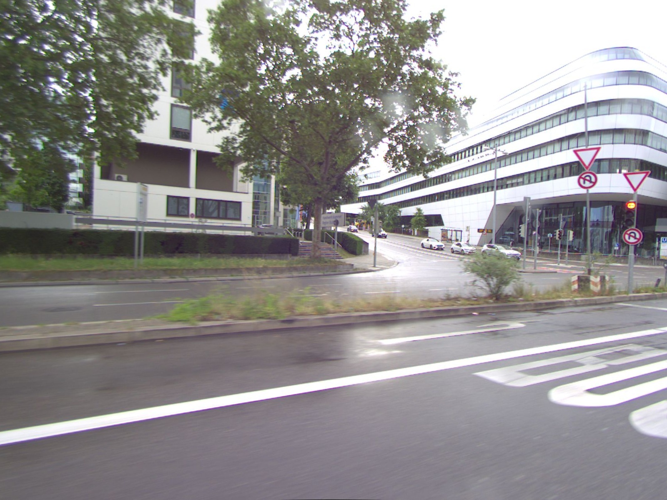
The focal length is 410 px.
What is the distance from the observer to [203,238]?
84.3ft

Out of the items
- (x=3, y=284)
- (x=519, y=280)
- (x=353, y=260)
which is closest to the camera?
(x=519, y=280)

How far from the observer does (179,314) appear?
23.8 feet

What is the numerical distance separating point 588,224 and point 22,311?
233 feet

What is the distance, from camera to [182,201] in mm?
34554

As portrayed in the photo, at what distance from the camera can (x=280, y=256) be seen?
25.2m

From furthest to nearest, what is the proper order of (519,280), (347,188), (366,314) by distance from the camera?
(347,188)
(519,280)
(366,314)

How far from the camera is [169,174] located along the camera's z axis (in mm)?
35565

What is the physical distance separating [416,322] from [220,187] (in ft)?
106

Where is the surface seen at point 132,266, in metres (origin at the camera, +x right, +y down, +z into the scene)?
(-8.43, 0.66, 17.26)

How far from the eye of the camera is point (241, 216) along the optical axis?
37136 millimetres

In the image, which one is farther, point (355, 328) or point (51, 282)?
point (51, 282)

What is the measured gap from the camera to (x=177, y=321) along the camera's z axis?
6912mm

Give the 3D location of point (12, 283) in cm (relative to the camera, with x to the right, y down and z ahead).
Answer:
(-1137, 113, 1456)

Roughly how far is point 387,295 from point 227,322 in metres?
4.02

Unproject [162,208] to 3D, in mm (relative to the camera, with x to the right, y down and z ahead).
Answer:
(-14027, -3305, 33758)

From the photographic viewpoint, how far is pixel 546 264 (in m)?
35.1

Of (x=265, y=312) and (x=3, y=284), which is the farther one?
(x=3, y=284)

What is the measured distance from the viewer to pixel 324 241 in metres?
38.4

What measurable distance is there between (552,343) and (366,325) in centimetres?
343

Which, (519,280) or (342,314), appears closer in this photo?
(342,314)

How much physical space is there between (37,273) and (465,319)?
15412 millimetres

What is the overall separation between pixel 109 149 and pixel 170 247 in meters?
6.74
